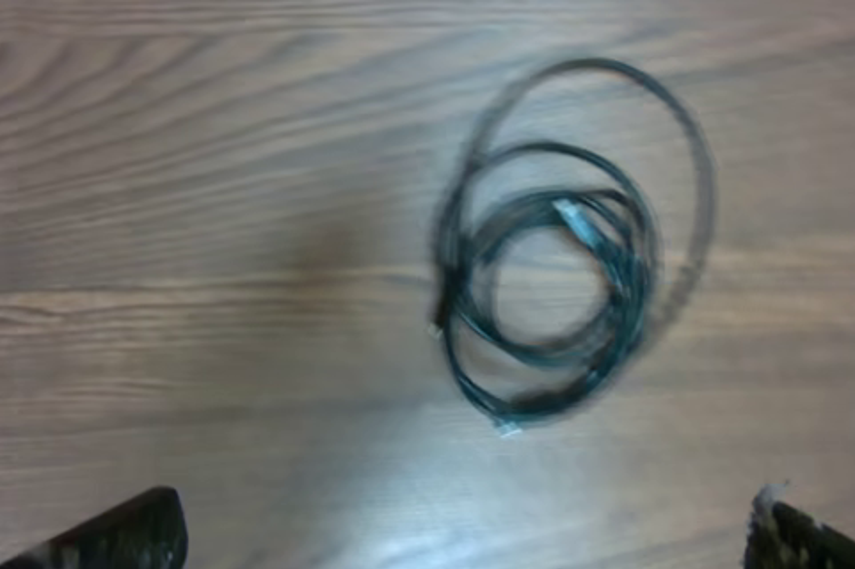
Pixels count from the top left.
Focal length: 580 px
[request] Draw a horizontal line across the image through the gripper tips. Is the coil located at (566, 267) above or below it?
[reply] above
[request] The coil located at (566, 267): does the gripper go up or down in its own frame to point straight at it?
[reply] down
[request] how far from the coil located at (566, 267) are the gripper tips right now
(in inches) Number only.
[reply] 9.7
